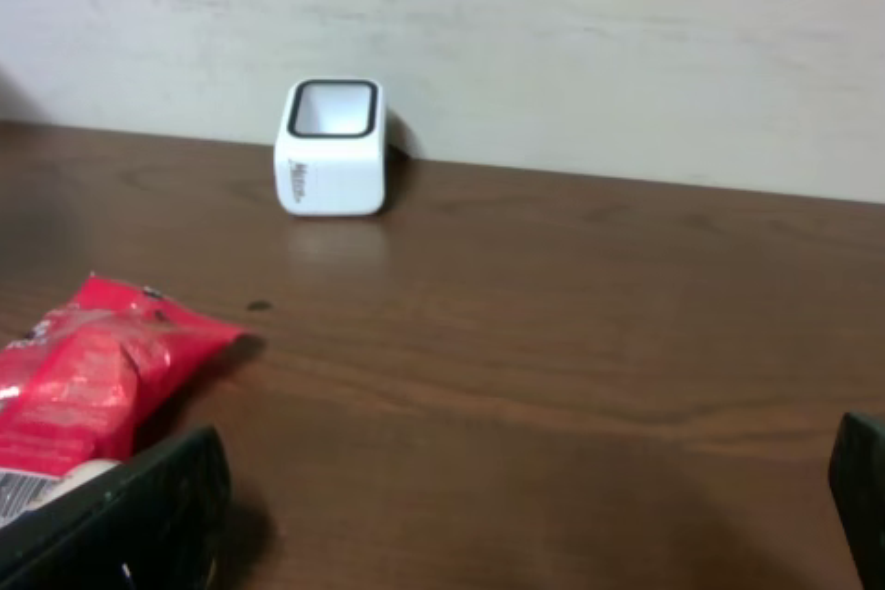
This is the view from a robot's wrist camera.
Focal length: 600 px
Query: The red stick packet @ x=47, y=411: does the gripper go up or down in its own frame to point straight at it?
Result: down
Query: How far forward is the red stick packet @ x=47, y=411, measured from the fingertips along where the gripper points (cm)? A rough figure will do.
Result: 14 cm
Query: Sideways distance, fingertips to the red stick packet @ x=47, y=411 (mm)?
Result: 211 mm left
